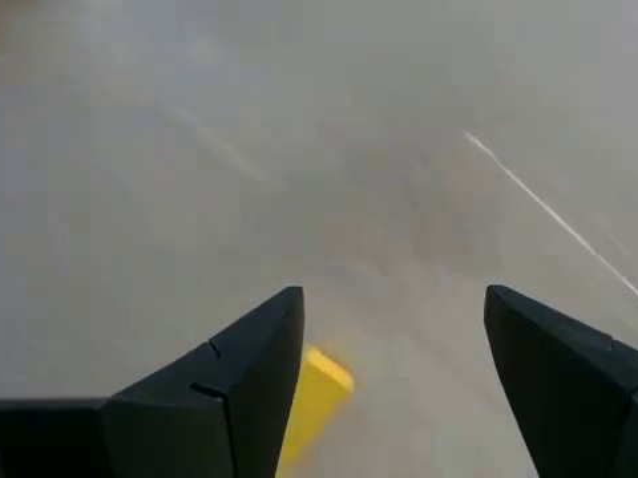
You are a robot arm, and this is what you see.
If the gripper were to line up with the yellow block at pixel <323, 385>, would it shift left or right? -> left
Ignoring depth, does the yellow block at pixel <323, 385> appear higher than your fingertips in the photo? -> no
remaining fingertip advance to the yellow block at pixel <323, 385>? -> 62 millimeters
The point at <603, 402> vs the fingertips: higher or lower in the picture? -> lower
